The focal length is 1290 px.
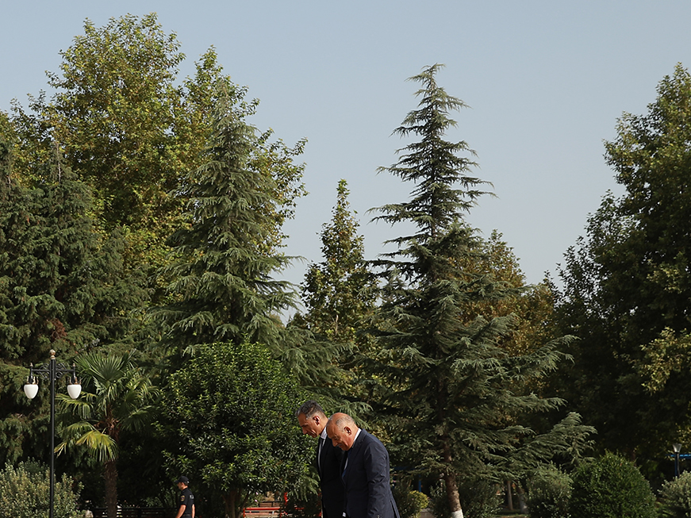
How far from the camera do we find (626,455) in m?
51.4

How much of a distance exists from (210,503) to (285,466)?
8.64 feet

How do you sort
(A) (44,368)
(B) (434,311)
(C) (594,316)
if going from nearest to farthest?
1. (A) (44,368)
2. (B) (434,311)
3. (C) (594,316)

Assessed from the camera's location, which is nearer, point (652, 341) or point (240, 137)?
point (240, 137)

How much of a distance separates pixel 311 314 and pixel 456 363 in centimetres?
1382

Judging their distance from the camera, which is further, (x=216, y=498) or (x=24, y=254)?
(x=24, y=254)

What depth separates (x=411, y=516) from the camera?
3563 cm

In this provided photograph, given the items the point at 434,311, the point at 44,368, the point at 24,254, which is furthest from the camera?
the point at 24,254

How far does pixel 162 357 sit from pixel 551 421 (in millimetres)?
24687

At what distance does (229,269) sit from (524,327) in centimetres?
2813

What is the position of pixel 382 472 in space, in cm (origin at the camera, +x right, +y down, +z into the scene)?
(26, 147, 890)

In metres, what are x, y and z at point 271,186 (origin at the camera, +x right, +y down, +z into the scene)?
(-1.99, -1.95, 34.70)

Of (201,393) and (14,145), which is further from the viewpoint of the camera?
(14,145)

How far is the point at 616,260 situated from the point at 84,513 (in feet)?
75.8

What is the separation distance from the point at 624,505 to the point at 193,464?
417 inches

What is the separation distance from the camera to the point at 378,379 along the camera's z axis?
34.6 metres

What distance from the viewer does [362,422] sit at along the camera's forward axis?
111ft

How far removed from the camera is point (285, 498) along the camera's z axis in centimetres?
3317

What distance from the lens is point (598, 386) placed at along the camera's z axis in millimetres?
48725

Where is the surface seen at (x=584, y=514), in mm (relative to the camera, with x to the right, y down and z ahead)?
(5718, 6173, 31649)

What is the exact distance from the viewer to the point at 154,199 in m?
45.5

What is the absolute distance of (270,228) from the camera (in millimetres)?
34223

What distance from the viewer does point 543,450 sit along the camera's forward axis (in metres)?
34.3
